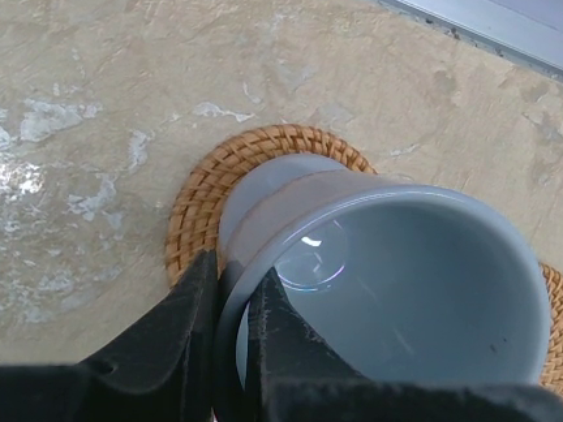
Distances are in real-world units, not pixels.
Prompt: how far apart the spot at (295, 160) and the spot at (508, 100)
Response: 12.4 cm.

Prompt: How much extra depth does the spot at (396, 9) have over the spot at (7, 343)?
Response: 4.7 cm.

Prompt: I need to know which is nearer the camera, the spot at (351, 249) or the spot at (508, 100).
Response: The spot at (351, 249).

